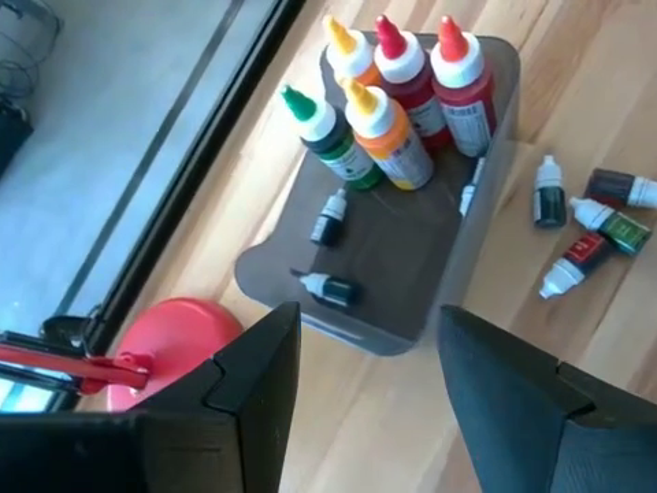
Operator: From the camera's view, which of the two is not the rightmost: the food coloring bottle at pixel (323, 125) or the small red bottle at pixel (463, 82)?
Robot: The food coloring bottle
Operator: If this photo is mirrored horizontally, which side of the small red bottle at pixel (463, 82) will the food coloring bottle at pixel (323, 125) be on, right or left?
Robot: Right
